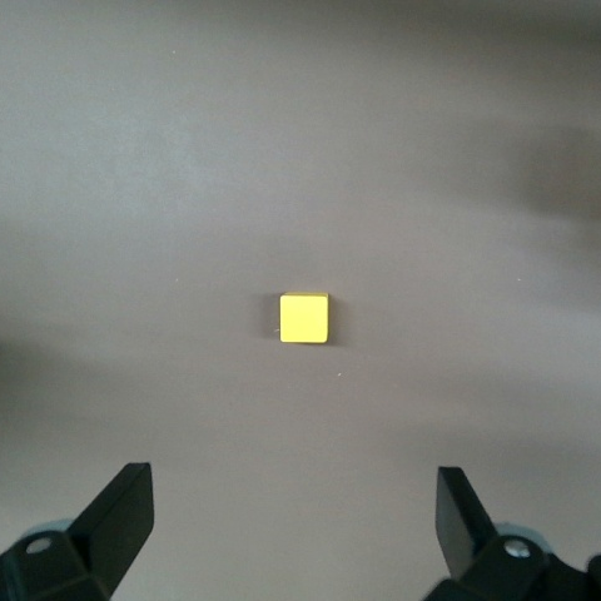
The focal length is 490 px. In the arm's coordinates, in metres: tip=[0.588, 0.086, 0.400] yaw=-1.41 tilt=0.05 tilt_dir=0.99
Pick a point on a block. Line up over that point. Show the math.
Block: pixel (306, 318)
Where the gripper would land: (332, 325)
Error right in the image: about -0.028 m
Error up in the image: about 0.012 m
Image right, in the arm's axes = (cos(yaw), sin(yaw)) = (cos(-1.41), sin(-1.41)) = (0.160, -0.987)
Image up, in the arm's axes = (-sin(yaw), cos(yaw)) = (0.987, 0.160)
Move = error right * image right + error up * image up = -0.028 * (0.160, -0.987) + 0.012 * (0.987, 0.160) = (0.007, 0.030) m
New position = tip + move = (0.588, 0.086) + (0.007, 0.030) = (0.595, 0.116) m
Length of the move = sqrt(0.007^2 + 0.030^2) = 0.031 m
Lined up already (within 0.02 m)? 0.031 >= 0.02, so no
